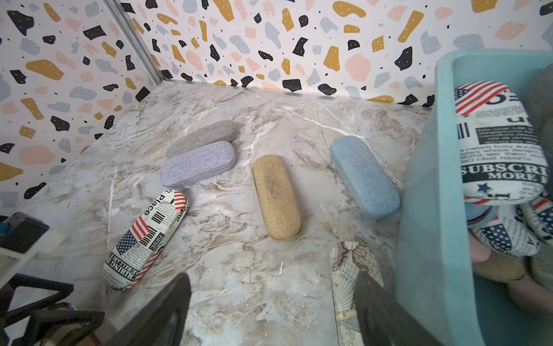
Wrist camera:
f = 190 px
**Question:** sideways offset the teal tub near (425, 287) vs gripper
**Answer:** 122 mm right, roughly.

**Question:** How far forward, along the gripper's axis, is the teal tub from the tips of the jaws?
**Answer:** The teal tub is 39 mm ahead.

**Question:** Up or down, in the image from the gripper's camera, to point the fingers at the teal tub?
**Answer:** The answer is down.

